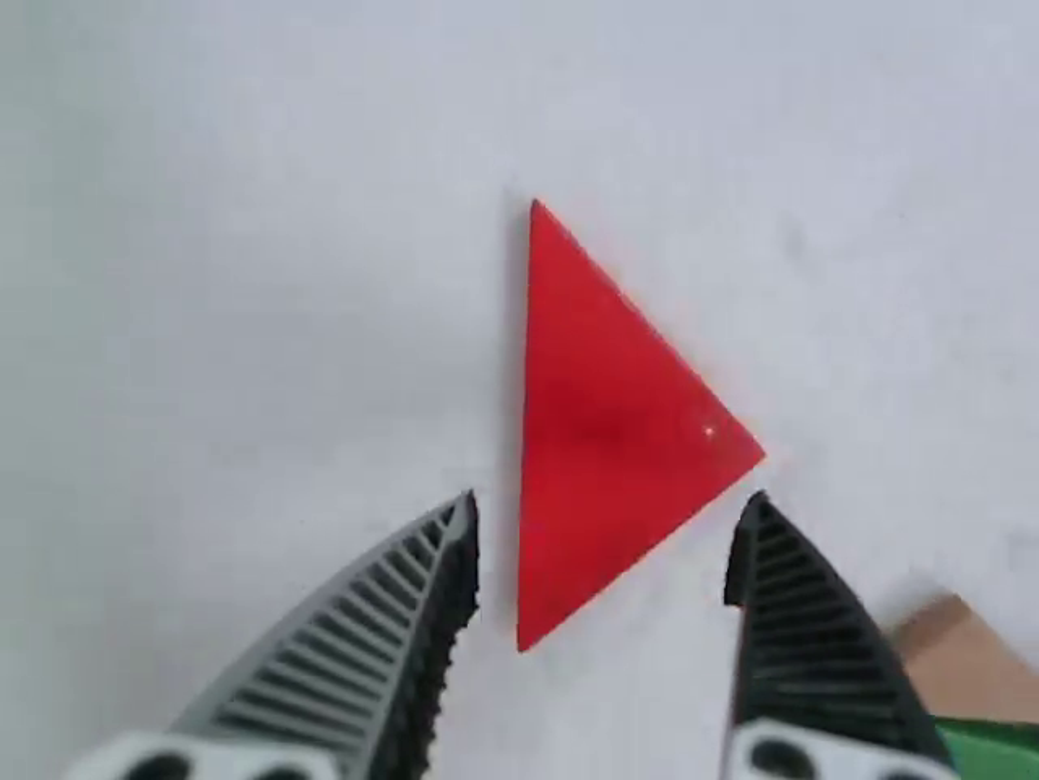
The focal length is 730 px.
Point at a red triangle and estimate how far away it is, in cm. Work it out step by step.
Pixel: (633, 446)
Endpoints: (525, 425), (747, 433)
Size in the image = sqrt((747 - 525)^2 + (433 - 425)^2) = 222 px
Real size ≈ 4.8 cm
Depth = focal length * real size / size in the image = 730 * 4.8 / 222 = 15.8 cm
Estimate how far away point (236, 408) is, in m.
0.167
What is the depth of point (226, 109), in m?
0.152
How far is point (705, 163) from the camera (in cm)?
15.2
